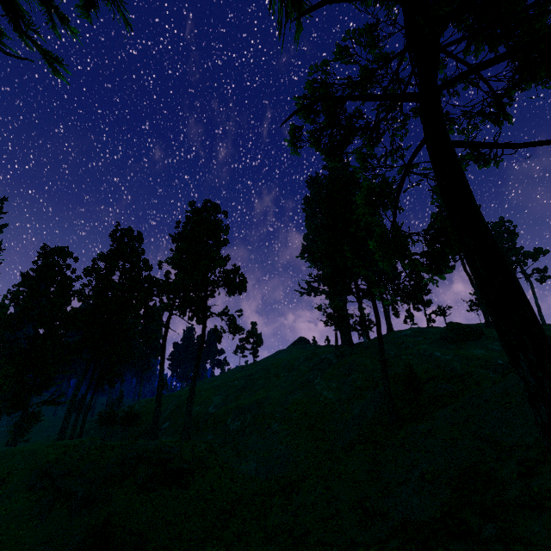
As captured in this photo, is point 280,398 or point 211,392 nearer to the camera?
point 280,398

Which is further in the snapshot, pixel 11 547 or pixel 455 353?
pixel 455 353

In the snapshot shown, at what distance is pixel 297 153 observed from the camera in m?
10.3

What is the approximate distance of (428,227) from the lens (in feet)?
22.0

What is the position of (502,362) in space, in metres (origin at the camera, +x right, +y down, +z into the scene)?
(26.04, 9.93, 31.62)

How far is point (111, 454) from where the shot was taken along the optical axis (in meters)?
27.5

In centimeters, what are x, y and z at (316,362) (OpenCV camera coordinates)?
(693, 1482, 4672)

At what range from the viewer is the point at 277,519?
1845cm

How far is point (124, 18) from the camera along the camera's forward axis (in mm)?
11992

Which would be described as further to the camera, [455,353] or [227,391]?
[227,391]

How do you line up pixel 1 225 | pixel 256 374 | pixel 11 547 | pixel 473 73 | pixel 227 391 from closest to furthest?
pixel 473 73 < pixel 11 547 < pixel 227 391 < pixel 256 374 < pixel 1 225

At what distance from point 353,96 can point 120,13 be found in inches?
481

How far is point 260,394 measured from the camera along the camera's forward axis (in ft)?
141

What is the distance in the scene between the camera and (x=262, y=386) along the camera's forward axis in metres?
46.9

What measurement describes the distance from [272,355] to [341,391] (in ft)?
150

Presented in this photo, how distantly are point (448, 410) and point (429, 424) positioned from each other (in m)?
1.69

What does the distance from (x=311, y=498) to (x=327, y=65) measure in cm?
2261

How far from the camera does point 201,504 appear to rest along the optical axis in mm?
22375

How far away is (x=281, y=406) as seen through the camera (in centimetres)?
3541

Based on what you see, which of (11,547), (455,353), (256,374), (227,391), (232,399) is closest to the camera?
(11,547)

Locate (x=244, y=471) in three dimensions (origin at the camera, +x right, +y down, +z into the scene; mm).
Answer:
(-2939, 18318, 25766)

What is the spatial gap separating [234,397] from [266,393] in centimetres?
612

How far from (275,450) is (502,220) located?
83547 millimetres
